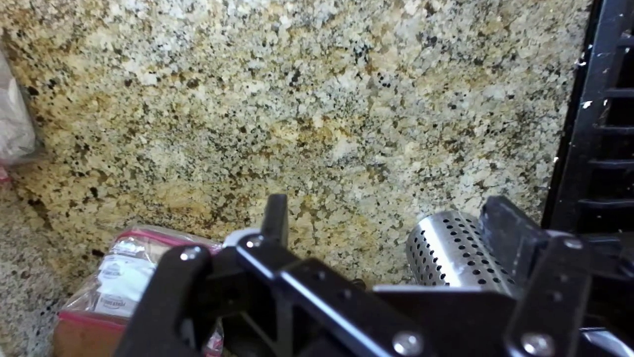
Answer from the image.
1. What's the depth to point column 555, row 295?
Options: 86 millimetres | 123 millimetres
86 millimetres
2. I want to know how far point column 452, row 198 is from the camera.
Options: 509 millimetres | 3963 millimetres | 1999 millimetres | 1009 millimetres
509 millimetres
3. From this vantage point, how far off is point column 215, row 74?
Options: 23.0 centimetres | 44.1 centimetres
44.1 centimetres
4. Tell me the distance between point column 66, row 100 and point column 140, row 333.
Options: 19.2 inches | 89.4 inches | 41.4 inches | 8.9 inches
19.2 inches
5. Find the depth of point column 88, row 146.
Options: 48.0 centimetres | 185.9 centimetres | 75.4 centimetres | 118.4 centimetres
48.0 centimetres
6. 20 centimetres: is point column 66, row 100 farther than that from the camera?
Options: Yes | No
Yes
